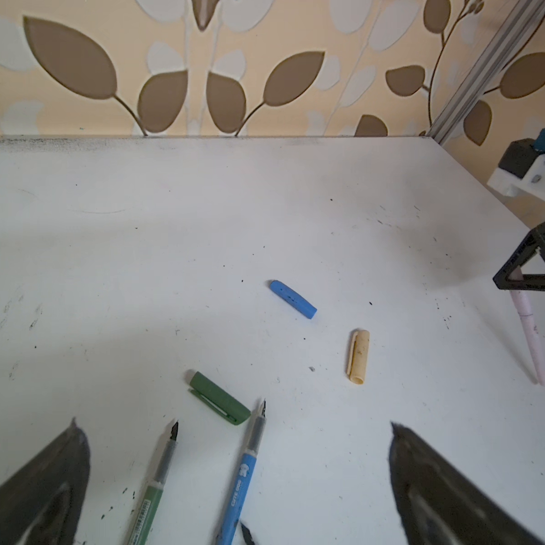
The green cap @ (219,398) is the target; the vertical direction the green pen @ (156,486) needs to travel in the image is up.
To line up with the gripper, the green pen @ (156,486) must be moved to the right in this image.
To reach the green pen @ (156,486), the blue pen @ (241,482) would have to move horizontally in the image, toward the left.
